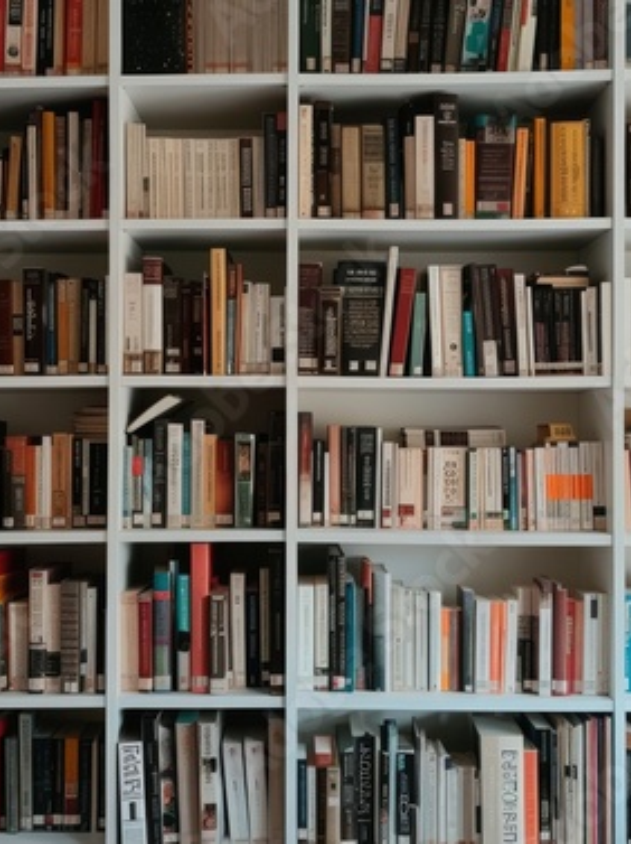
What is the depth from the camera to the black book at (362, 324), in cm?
211.7
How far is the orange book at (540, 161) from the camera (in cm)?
213.7
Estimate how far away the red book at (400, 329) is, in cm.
211.7
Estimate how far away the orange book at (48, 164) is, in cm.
215.8
